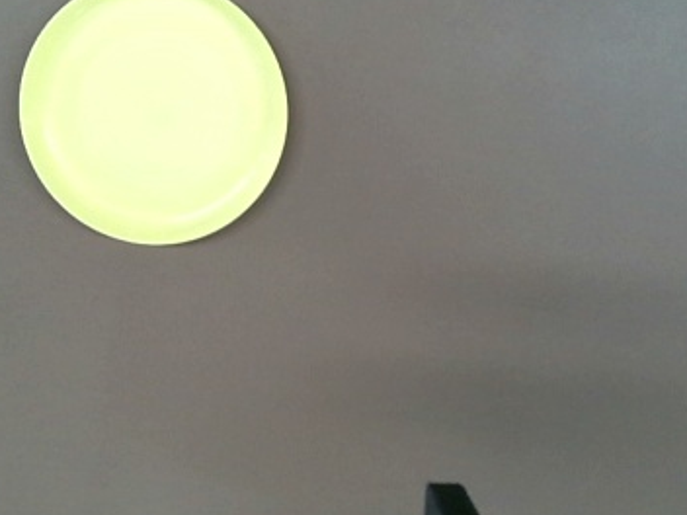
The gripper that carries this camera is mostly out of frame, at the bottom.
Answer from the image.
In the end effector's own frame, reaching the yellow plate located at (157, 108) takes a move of 0.059 m left, 0.100 m up and 0.385 m forward.
